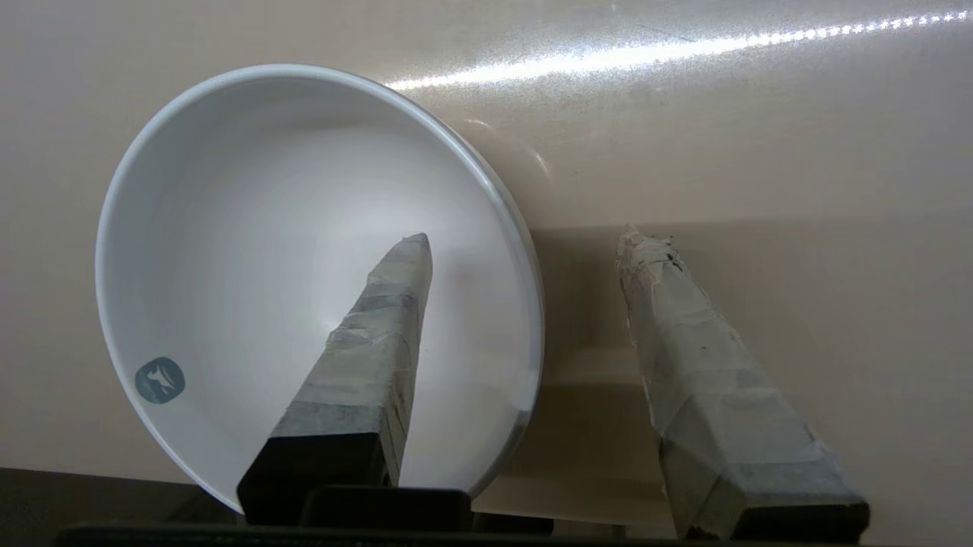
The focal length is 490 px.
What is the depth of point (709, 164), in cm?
14.6
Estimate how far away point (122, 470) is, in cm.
22.6
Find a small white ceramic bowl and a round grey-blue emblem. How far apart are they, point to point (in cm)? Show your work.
Small white ceramic bowl: at (251, 251), depth ≈ 14.3 cm
Round grey-blue emblem: at (160, 380), depth ≈ 12.7 cm
Gap across the image ≈ 3.8 cm
Depth gap = 14.3 - 12.7 = 1.6 cm
Distance = √(gap across the image² + depth gap²) = √(3.8² + 1.6²) = 4.1 cm
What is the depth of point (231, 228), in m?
0.14
